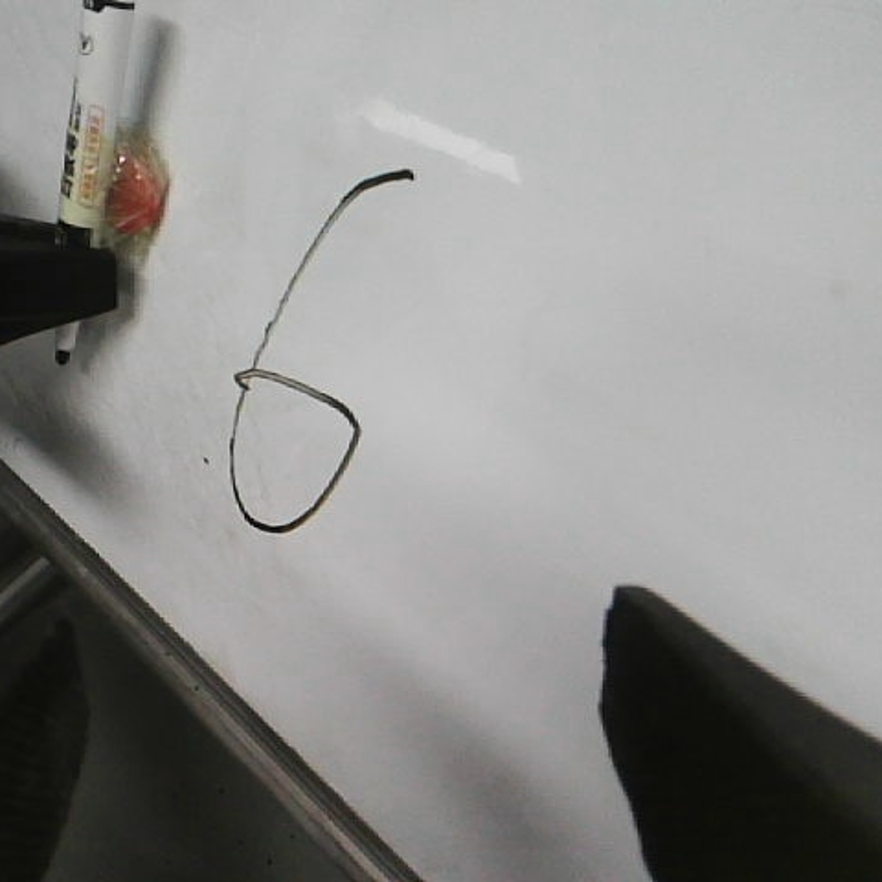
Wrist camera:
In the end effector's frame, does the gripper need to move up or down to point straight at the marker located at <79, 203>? In the gripper frame, pointing straight at the marker located at <79, 203> requires the gripper to move up.
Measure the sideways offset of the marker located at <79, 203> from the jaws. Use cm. I'd say 8.7cm to the left.
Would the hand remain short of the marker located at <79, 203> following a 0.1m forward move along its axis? yes
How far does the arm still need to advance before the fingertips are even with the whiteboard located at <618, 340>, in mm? Estimated 107mm.
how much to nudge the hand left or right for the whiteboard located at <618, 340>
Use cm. Roughly 6.6cm to the right for the whiteboard located at <618, 340>.
